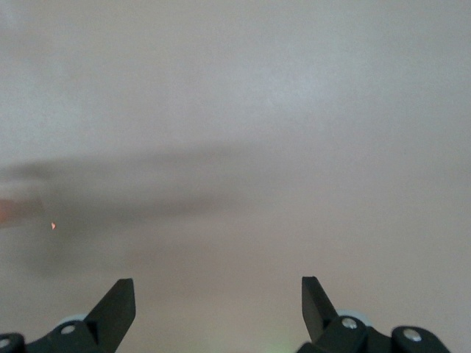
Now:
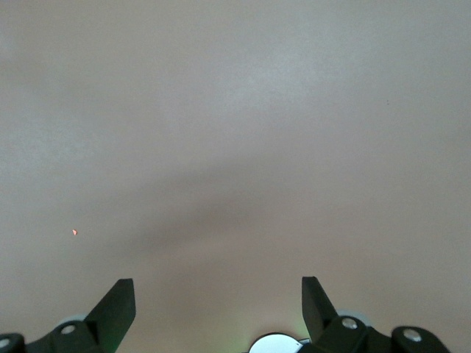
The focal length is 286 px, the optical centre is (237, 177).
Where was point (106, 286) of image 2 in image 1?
[77, 287]
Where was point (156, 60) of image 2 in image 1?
[172, 63]
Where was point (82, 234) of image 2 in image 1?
[61, 229]
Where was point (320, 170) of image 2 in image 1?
[322, 208]
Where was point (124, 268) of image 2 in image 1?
[100, 271]
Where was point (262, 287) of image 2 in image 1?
[240, 314]
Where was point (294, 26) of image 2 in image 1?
[325, 56]
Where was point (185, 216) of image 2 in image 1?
[173, 230]
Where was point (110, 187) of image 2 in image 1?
[99, 187]
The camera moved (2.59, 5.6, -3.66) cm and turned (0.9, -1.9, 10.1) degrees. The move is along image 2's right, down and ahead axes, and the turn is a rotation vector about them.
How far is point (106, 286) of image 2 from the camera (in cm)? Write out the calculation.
In image 1: (77, 287)
Lens distortion: small
With the camera's turn undone = (77, 287) rotated by (-0.9, 1.9, -10.1) degrees = (110, 316)
Shift in y = 316 - 286 = 30 px
Pixels from centre = 316 - 177 = 139 px
Depth = (focal length · move down - pixels from centre · move ahead) / shift = (286 · 5.6 - 139 · (-3.66)) / 30 = (1601.6 - (-508.74)) / 30 = 2110.34 / 30 = 70.3 cm
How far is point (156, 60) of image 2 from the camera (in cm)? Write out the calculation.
In image 1: (172, 63)
Lens distortion: small
With the camera's turn undone = (172, 63) rotated by (-0.9, 1.9, -10.1) degrees = (164, 81)
Shift in y = 81 - 60 = 21 px
Pixels from centre = 81 - 177 = -96 px
Depth = (focal length · move down - pixels from centre · move ahead) / shift = (286 · 5.6 - (-96) · (-3.66)) / 21 = (1601.6 - 351.36) / 21 = 1250.24 / 21 = 59.5 cm
